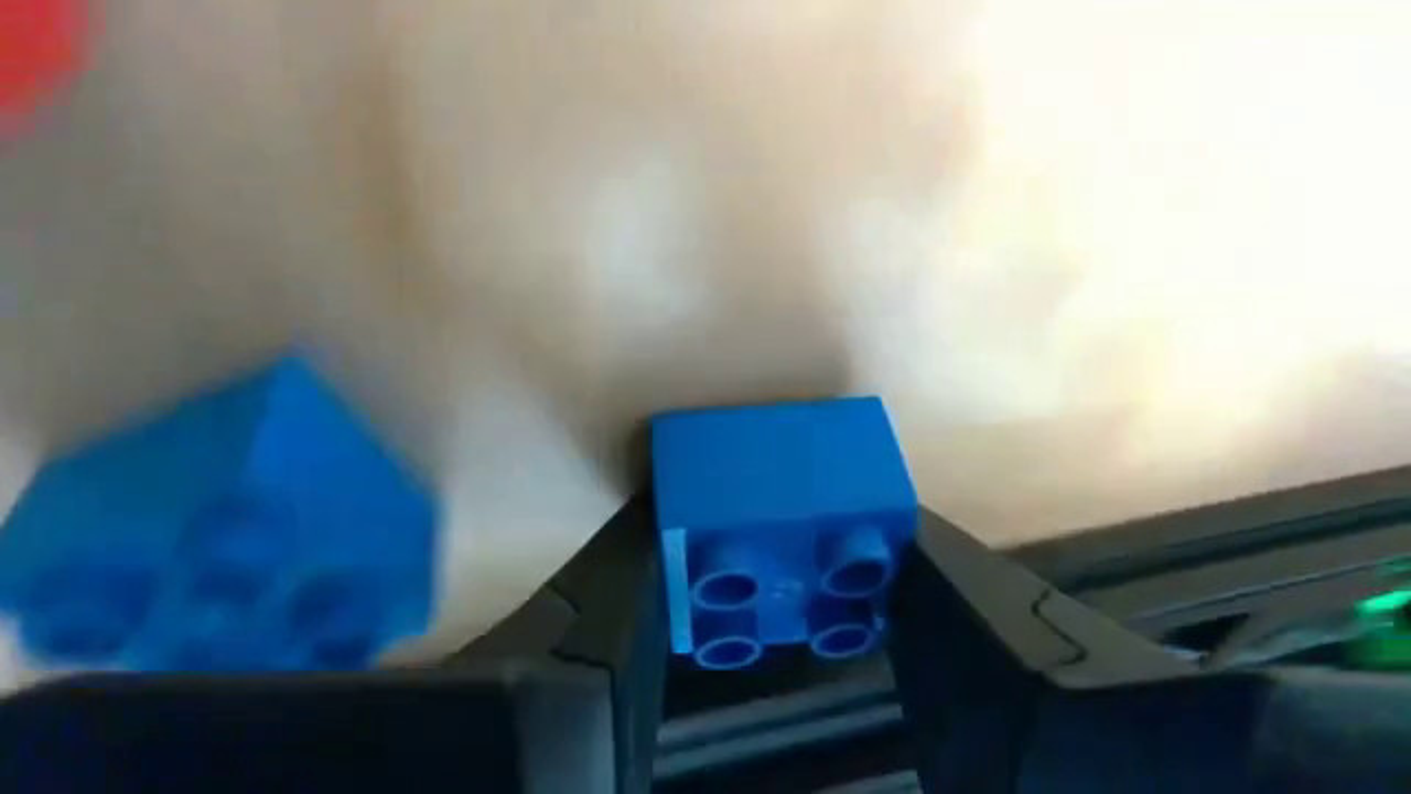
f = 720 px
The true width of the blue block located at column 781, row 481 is 31 millimeters.
